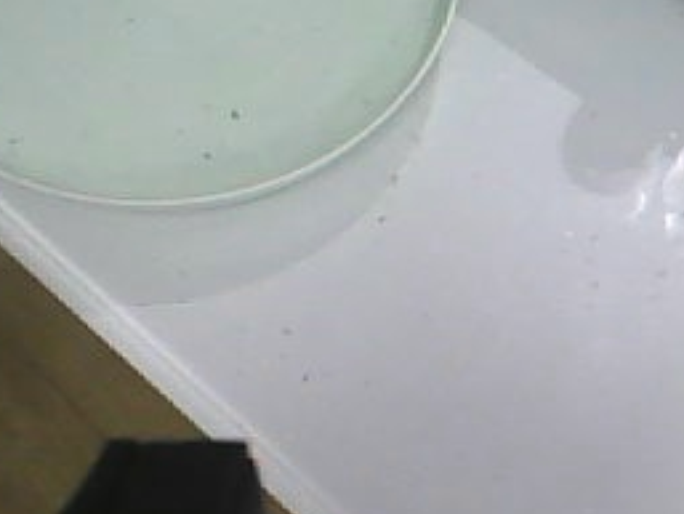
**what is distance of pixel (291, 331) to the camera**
~15.4 in.

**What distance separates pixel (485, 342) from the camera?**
~15.3 in.

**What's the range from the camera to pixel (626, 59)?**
~16.7 in.

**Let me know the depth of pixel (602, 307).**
~15.3 in.

